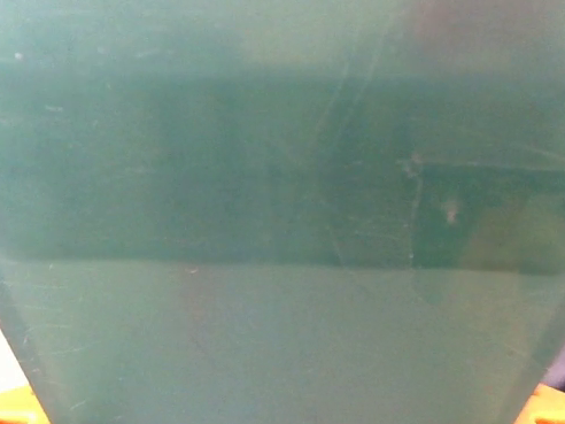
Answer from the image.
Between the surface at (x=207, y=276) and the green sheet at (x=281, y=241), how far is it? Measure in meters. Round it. About 0.01 meters, straight-line.
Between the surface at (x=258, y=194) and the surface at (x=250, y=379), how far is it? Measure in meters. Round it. About 0.03 meters, straight-line.
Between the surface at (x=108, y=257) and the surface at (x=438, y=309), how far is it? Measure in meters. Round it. About 0.04 meters, straight-line.
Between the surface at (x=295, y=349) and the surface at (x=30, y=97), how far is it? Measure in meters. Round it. About 0.04 meters, straight-line.
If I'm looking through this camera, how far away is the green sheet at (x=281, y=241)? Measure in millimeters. I'd estimate 52 millimeters.
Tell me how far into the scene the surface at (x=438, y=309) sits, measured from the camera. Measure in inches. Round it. It's about 2 inches away.
